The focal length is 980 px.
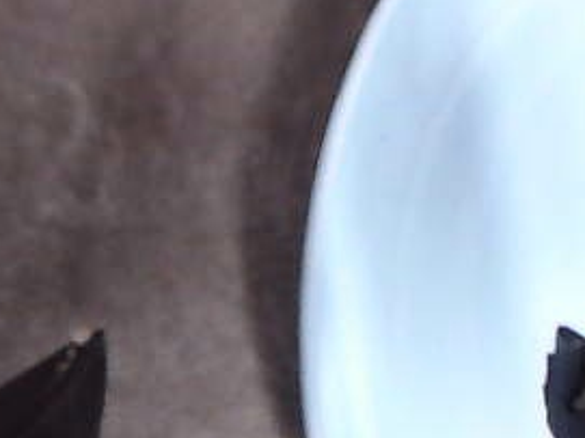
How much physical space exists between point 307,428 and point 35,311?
44 mm

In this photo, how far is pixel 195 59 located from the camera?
15.8cm

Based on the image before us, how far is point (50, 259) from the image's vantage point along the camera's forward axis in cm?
15.1

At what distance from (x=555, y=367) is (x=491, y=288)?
0.040 m

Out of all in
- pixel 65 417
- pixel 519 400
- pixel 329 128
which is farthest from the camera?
pixel 519 400

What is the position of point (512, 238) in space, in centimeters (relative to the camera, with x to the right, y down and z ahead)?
(3.9, 0.3, 17.1)

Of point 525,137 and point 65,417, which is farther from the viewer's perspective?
point 525,137

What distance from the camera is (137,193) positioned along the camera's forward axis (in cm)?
15.5

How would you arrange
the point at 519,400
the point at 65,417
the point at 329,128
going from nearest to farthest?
the point at 65,417, the point at 329,128, the point at 519,400

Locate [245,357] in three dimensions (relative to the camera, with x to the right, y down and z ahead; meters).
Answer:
(-0.008, 0.022, 0.160)

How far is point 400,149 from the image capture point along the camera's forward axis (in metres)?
0.162

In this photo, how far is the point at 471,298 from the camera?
0.168 meters

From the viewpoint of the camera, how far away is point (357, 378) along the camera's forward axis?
160 millimetres

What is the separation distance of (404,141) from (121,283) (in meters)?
0.051

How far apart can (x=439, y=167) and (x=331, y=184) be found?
2.4cm

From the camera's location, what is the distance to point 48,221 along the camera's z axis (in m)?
0.151

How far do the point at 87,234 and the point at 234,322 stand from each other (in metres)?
0.027

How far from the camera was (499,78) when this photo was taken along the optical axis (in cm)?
16.9

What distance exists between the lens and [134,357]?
0.154 metres

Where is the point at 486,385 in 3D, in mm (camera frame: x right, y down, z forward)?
(33, 28, 169)

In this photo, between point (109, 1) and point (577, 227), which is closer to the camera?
point (109, 1)
